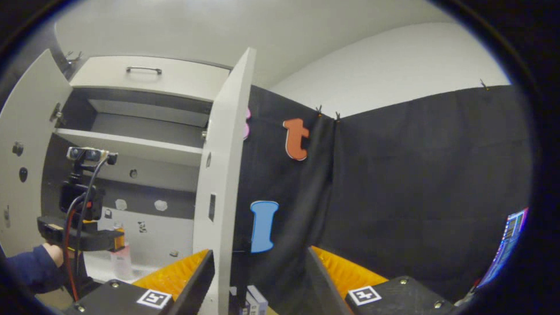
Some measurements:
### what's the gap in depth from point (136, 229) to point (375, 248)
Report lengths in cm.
19.0 cm

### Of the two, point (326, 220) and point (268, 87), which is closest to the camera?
point (326, 220)

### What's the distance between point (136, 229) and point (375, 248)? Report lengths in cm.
102.9 cm

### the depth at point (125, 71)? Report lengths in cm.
33.0 cm

